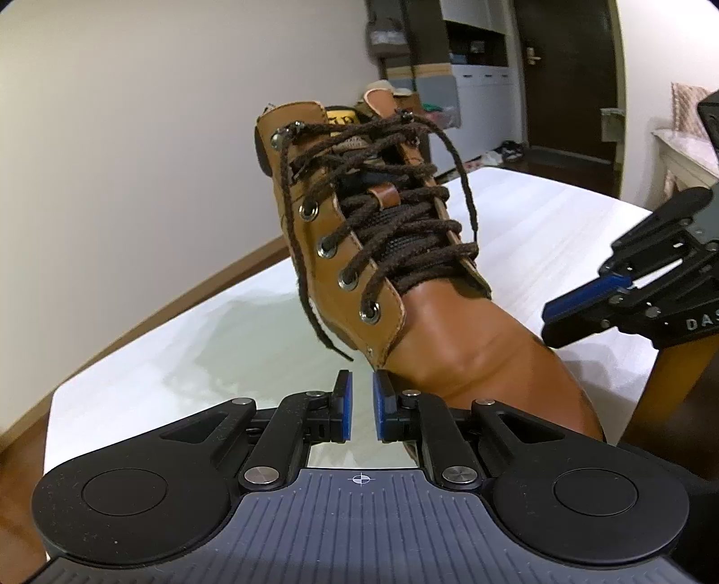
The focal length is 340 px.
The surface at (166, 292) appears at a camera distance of 154 cm.
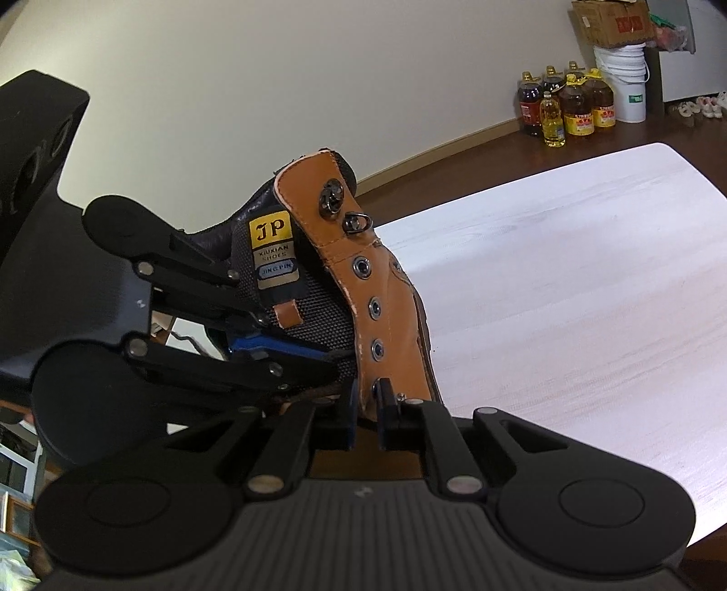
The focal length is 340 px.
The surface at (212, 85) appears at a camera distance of 111 cm.
